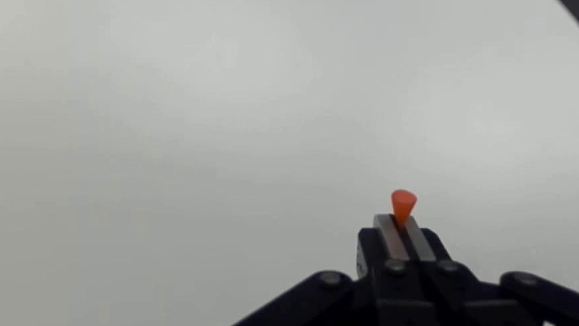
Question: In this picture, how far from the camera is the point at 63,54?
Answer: 43.3 cm.

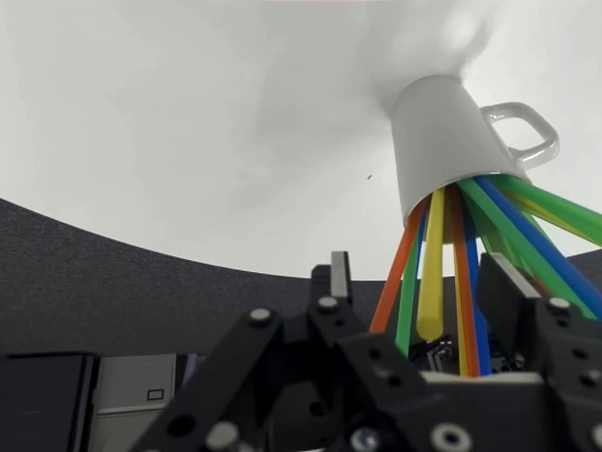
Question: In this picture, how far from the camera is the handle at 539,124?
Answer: 28.4 cm.

